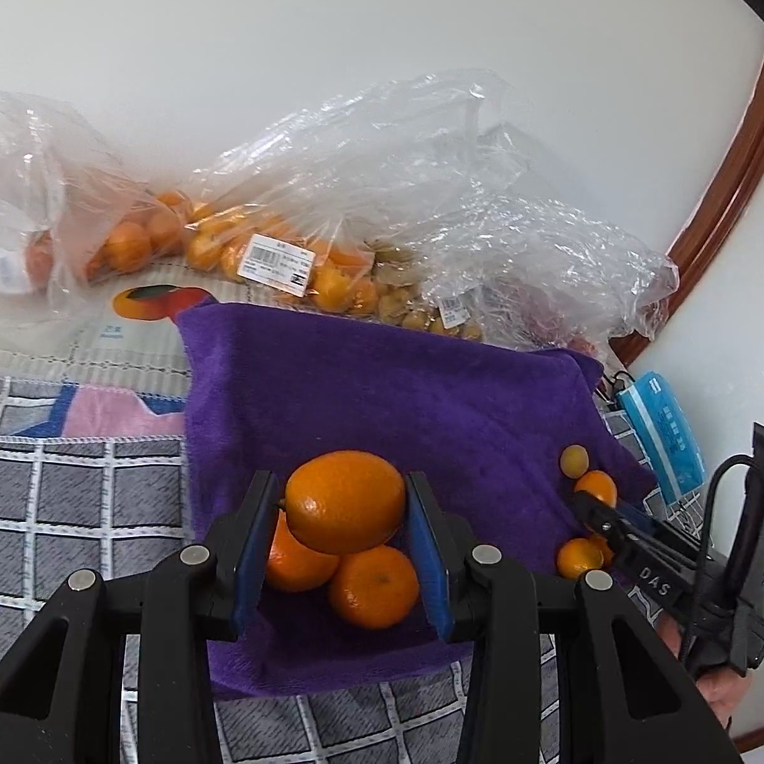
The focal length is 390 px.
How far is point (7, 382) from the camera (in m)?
0.168
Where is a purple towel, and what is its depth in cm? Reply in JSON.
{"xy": [284, 387], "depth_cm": 23.1}
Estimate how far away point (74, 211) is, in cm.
14.0
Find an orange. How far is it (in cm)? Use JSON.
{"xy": [344, 498], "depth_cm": 10.0}
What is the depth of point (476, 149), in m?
0.314
